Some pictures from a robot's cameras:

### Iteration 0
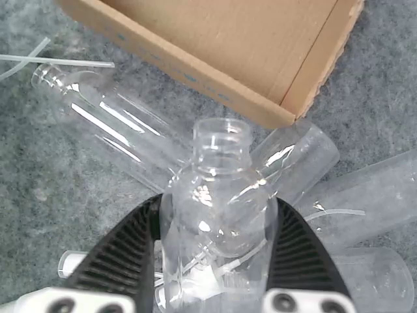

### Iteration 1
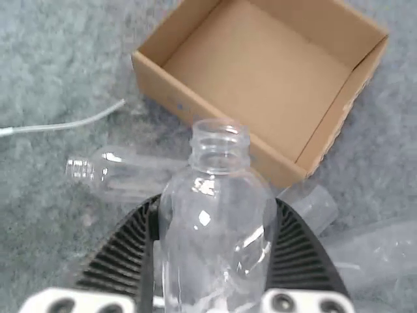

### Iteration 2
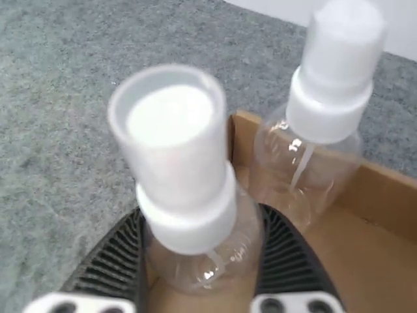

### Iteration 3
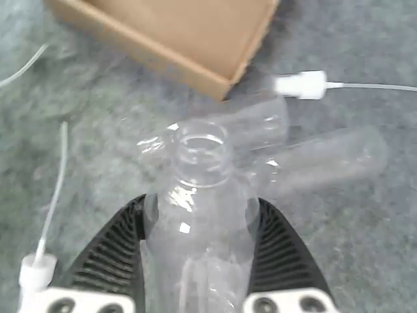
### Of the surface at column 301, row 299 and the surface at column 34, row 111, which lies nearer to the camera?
surface at column 301, row 299

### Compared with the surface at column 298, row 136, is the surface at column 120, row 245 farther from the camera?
No.

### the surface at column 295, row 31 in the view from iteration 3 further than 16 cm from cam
Yes.

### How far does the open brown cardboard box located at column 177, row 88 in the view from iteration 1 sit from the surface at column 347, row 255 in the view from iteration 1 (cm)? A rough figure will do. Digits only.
19

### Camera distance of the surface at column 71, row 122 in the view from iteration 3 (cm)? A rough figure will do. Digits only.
25

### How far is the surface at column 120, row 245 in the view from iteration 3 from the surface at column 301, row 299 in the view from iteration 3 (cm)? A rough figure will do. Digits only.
6

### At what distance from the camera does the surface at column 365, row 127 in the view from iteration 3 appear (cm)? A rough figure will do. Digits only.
25

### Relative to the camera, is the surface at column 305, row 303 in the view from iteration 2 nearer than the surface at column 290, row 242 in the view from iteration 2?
Yes.

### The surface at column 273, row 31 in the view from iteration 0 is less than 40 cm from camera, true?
Yes.

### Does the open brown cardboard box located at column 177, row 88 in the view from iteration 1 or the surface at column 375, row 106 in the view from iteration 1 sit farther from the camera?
surface at column 375, row 106 in the view from iteration 1

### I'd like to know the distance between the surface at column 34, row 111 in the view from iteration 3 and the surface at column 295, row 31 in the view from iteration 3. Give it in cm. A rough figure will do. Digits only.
23

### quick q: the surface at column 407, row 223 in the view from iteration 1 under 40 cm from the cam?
Yes.

